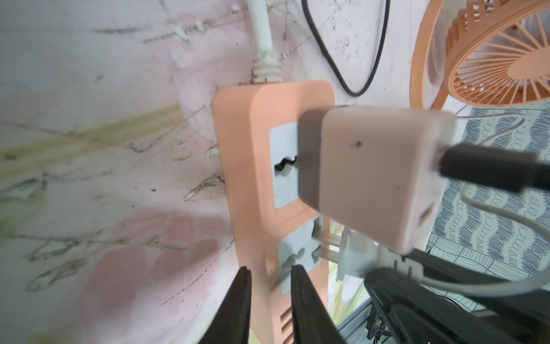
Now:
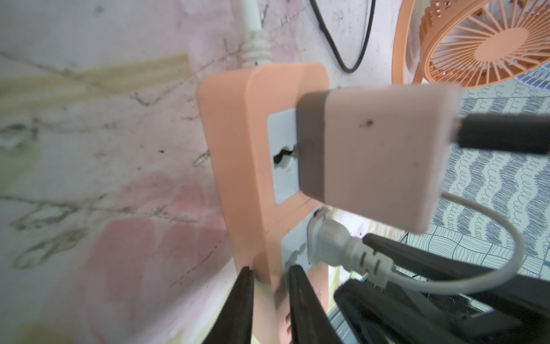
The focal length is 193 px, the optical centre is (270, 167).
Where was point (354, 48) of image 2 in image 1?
[362, 71]
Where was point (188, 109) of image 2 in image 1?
[180, 151]
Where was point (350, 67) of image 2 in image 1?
[356, 91]
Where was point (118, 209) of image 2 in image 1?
[114, 241]
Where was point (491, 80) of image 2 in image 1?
[528, 98]
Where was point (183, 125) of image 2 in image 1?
[174, 165]
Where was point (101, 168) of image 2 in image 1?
[99, 208]
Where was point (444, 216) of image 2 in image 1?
[473, 237]
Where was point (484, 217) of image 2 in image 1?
[522, 241]
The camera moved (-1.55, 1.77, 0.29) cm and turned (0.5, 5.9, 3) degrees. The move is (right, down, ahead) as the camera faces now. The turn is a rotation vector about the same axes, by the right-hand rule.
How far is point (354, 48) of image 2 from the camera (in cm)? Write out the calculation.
In image 1: (362, 71)
Lens distortion: small, but non-square pixels can throw off triangulation
Estimated depth ≈ 15.7 cm
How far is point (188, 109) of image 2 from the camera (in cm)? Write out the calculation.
In image 1: (180, 151)
Lens distortion: small
Without the rotation = (180, 151) rotated by (-0.5, -5.9, -3) degrees = (154, 157)
Shift in y = 157 - 109 = 48 px
Pixels from centre = 157 - 167 = -10 px
Depth = (focal length * move down - pixels from centre * move ahead) / shift = (193 * 1.77 - (-10) * 0.29) / 48 = (341.61 - (-2.9)) / 48 = 344.51 / 48 = 7.2 cm
